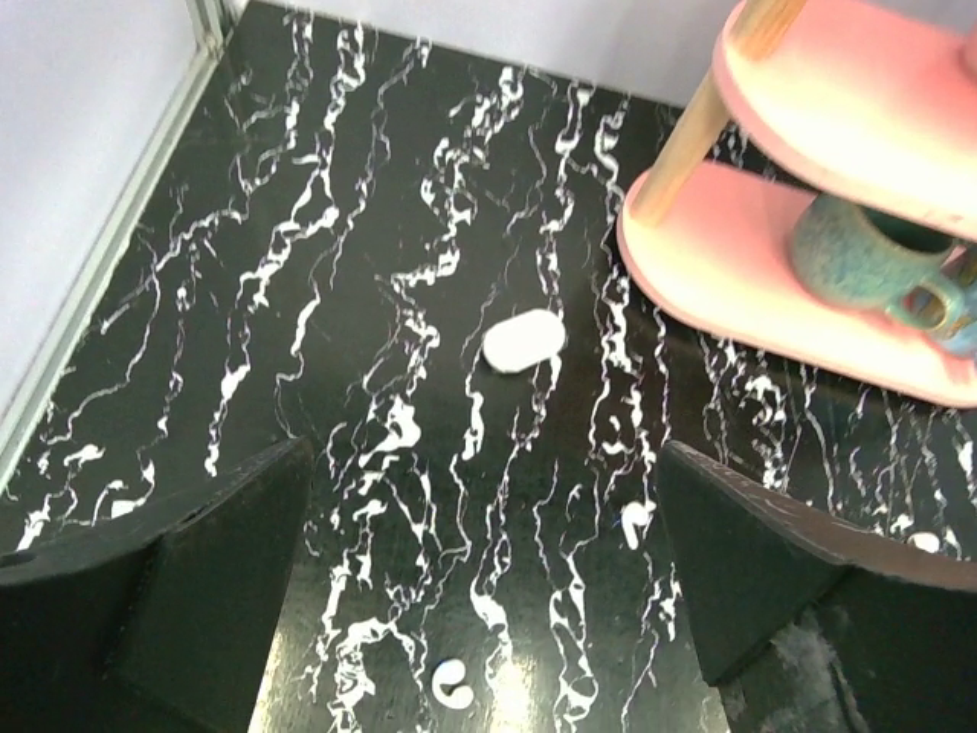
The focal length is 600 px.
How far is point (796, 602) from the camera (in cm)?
8.3
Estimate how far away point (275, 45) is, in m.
0.568
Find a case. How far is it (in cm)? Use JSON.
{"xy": [524, 339], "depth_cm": 46.0}
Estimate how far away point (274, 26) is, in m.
0.578
